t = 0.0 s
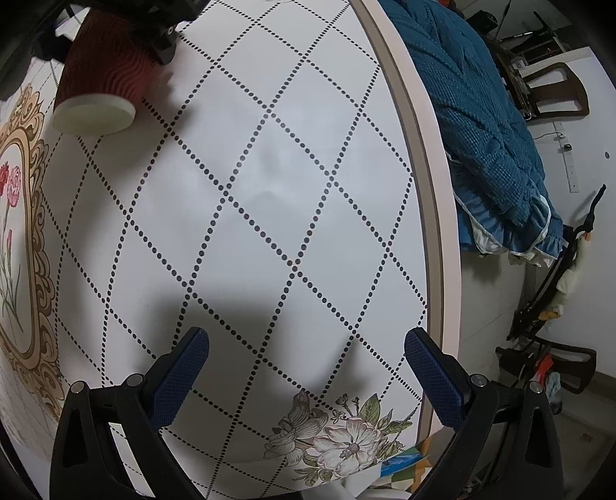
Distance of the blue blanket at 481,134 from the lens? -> 53.4 cm
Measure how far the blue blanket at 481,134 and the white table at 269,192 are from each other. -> 81.7 cm
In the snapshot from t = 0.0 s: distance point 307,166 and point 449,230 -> 12.0 cm
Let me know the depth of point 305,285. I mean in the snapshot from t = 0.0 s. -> 15.8 cm
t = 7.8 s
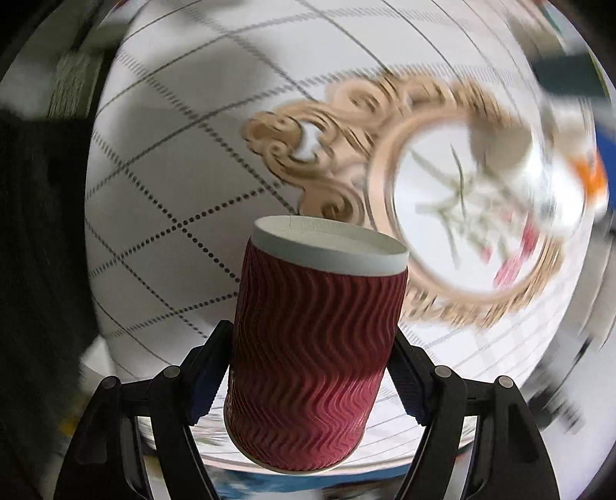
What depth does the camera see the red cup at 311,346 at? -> 7.2 cm
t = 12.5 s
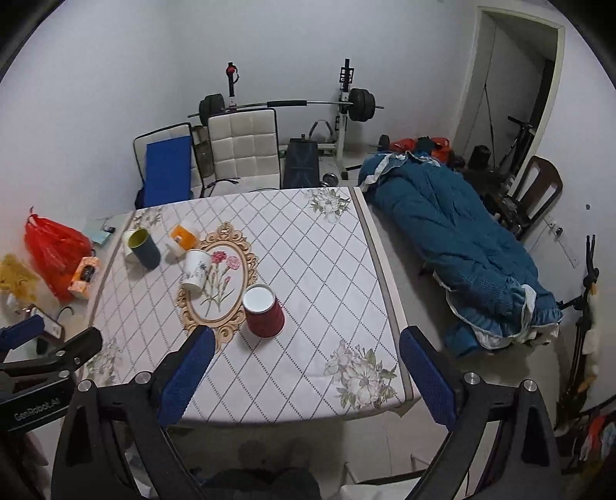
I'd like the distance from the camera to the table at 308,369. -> 47.7 cm
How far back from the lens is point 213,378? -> 44.9 cm
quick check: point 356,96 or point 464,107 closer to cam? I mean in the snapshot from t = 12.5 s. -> Point 356,96
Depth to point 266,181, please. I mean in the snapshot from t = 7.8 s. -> 13.6 cm
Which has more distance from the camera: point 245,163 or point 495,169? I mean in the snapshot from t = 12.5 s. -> Point 495,169
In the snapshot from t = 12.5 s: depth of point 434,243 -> 119.2 cm
